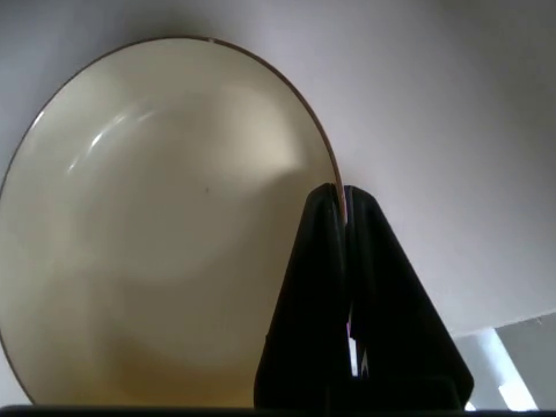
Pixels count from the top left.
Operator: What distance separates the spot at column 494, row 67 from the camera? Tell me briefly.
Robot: 17.8 cm from the camera.
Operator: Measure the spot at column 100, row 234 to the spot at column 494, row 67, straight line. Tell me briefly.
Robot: Approximately 20.7 cm.
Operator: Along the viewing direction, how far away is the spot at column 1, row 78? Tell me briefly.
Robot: Approximately 20.9 cm.
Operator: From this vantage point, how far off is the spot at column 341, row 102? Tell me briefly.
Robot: It's roughly 19.0 cm from the lens.
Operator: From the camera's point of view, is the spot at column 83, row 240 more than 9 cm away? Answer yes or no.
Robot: yes
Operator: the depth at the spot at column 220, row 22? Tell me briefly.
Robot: The spot at column 220, row 22 sits about 20.2 cm away.
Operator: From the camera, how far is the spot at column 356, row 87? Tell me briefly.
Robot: Roughly 19.0 cm from the viewpoint.
